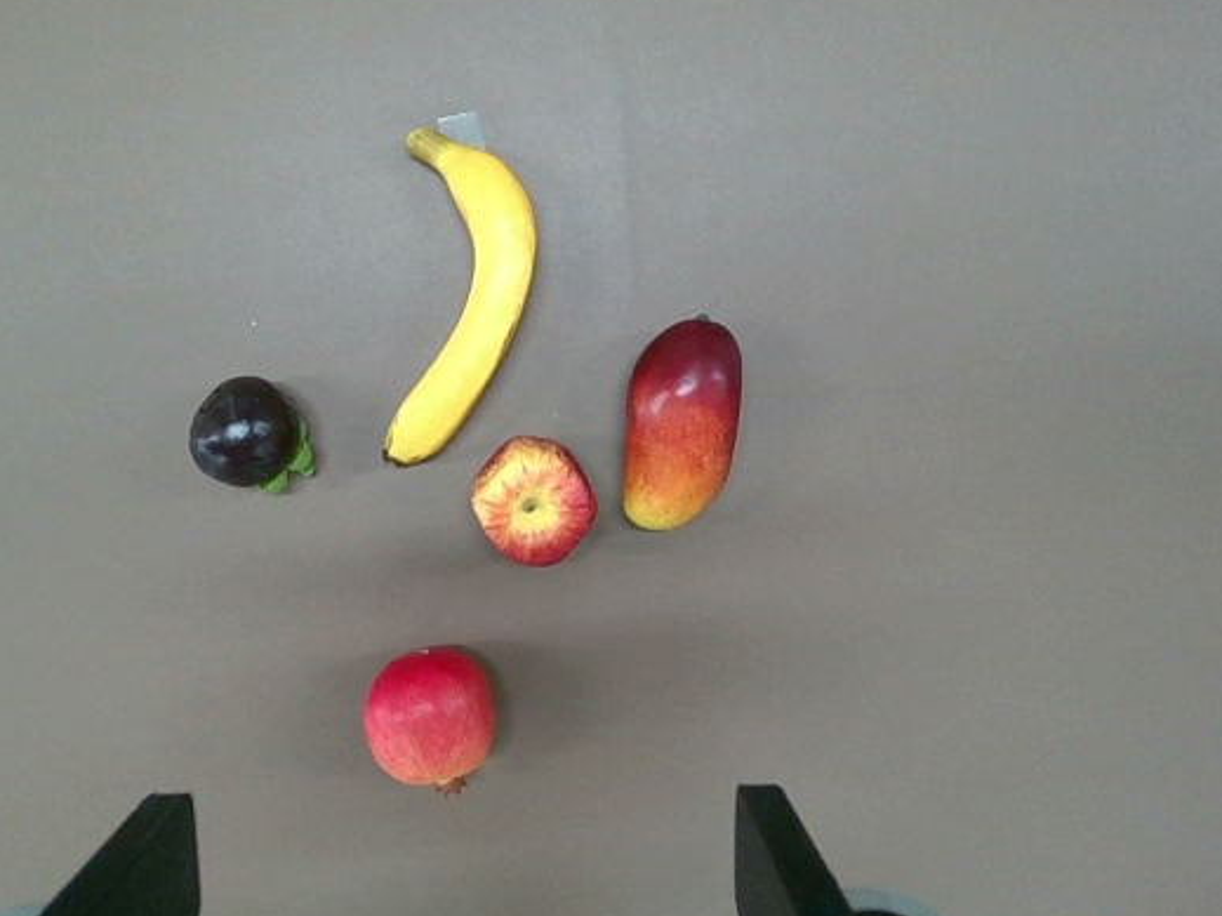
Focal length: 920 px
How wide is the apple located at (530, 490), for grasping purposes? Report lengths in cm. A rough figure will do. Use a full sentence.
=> To grasp the apple located at (530, 490), the gripper must open about 7cm.
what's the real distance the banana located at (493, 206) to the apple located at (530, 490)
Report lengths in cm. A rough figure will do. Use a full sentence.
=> In the real scene, the banana located at (493, 206) and the apple located at (530, 490) are separated by 16cm, point to point.
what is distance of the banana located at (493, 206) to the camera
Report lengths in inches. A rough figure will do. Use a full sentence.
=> The distance between the lens and the banana located at (493, 206) is 20in.
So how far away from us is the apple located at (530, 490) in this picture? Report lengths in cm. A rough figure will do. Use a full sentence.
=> The distance from the camera to the apple located at (530, 490) is 49cm.
